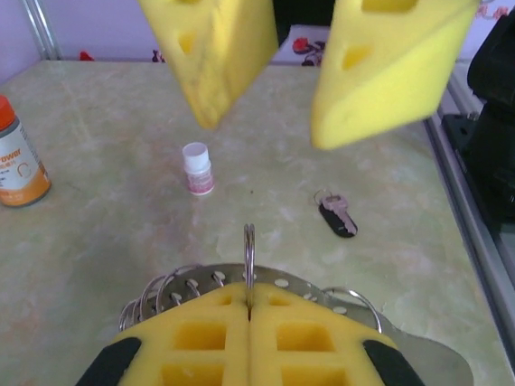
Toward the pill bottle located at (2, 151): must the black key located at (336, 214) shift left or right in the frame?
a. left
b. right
a.
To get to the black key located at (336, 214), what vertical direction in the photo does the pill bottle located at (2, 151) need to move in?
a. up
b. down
b.
